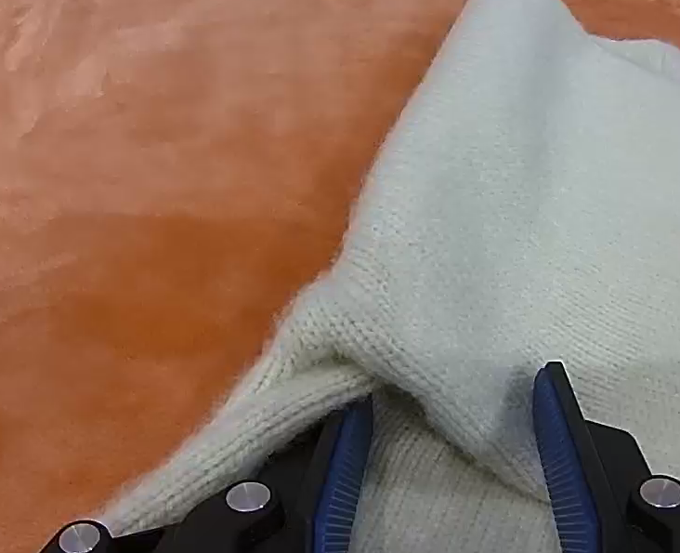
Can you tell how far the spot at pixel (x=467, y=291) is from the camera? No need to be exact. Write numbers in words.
One hundred nineteen millimetres.

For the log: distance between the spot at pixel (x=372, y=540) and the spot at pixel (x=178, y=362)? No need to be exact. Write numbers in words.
Fifty-five millimetres.

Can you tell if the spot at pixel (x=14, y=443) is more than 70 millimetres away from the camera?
Yes.

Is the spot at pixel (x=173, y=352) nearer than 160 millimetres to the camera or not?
Yes.

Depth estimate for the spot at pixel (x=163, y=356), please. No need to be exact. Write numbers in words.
One hundred twenty millimetres.

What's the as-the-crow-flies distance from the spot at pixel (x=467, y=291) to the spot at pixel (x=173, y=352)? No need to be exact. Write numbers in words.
Sixty-five millimetres.

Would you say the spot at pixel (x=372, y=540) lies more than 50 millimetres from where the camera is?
Yes.

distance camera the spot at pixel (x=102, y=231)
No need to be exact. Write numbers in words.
One hundred forty-one millimetres.

